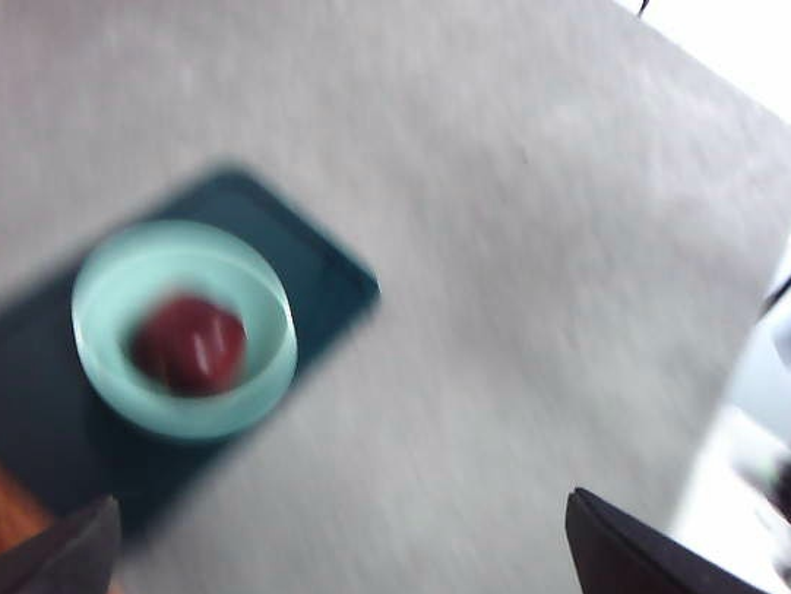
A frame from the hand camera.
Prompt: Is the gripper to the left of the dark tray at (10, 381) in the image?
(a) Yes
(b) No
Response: (b)

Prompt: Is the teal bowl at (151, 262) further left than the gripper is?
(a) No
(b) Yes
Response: (b)

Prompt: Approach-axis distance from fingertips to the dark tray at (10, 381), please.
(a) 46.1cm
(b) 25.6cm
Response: (b)

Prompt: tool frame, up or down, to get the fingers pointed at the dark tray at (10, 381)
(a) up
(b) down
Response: (b)

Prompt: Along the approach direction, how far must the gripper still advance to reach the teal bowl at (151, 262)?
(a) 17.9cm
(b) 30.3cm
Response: (b)

